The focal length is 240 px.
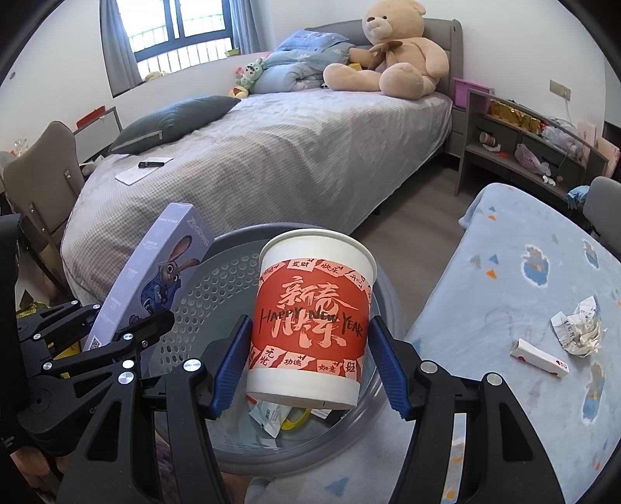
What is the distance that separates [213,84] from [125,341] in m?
2.039

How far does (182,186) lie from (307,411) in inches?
17.29

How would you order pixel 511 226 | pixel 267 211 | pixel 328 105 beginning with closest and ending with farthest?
pixel 511 226, pixel 267 211, pixel 328 105

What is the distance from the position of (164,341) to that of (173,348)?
0.017 metres

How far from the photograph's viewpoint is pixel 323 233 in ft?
0.393

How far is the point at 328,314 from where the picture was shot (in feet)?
0.320

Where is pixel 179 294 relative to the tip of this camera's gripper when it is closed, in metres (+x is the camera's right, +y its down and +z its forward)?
(-0.103, -0.010, 0.034)

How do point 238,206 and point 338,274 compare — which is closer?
point 338,274

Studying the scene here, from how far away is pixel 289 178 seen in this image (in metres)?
0.531

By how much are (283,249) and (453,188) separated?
4.552 feet

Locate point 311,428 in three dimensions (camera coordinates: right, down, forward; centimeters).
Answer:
(0.1, 26.8, 31.1)

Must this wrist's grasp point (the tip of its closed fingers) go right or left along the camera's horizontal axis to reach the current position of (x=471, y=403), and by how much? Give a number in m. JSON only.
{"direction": "right", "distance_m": 0.054}

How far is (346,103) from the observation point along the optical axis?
0.654m

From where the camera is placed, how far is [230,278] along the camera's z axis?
31.0cm

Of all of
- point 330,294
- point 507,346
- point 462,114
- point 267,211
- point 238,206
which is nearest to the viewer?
point 330,294

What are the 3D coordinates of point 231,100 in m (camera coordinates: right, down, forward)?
(-0.310, -0.623, 0.743)

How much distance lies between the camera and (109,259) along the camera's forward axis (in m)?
0.313

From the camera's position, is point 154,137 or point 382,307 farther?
point 154,137

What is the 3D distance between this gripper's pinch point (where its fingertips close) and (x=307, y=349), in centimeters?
4.1

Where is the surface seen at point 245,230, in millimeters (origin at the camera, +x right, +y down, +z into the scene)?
(-81, -35, 283)

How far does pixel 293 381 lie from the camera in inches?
3.23

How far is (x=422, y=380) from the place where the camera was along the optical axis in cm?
6.7

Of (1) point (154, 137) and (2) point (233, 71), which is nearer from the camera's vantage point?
(1) point (154, 137)

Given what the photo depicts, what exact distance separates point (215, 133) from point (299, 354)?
1.961ft

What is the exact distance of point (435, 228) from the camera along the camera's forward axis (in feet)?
3.076

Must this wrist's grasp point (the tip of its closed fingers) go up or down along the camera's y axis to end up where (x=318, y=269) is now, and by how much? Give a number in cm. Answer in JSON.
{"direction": "up", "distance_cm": 3.2}

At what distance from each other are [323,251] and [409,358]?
0.205ft
